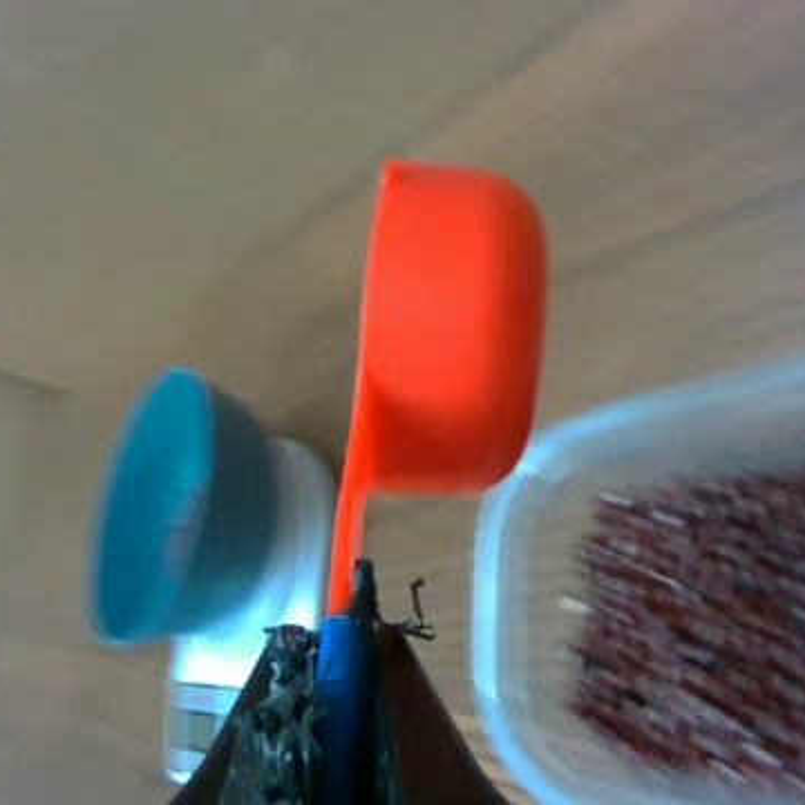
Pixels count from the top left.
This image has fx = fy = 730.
[request] How should the TCP move, along its own three axes, to reach the scoop @ (452, 287)?
[reply] About 1.4 centimeters right, 4.0 centimeters up and 3.9 centimeters forward.
[request] What distance is the blue bowl @ (159, 533) from the camera at?
[reply] Estimated at 51.1 centimeters.
[request] Which way should I jog the tool to line it up with the blue bowl @ (159, 533), left or right?
[reply] From what I can see, left.
